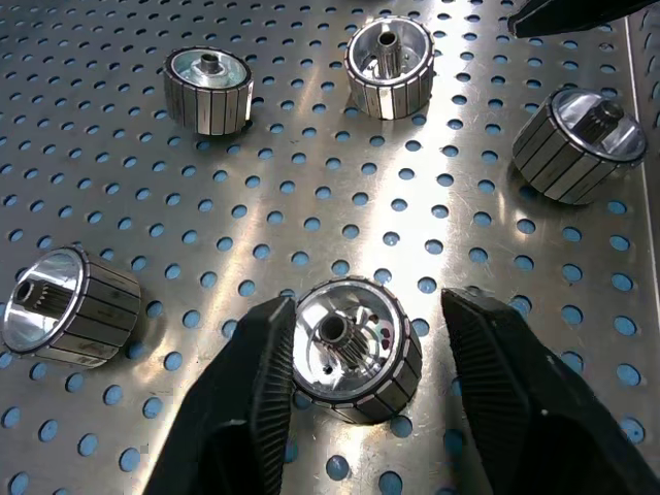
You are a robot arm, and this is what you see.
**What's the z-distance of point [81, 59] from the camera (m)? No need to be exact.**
0.26

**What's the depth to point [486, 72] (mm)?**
208

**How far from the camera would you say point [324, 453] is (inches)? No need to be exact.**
5

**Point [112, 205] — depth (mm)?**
196

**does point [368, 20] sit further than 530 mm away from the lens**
Nope

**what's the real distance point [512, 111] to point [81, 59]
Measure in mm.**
265

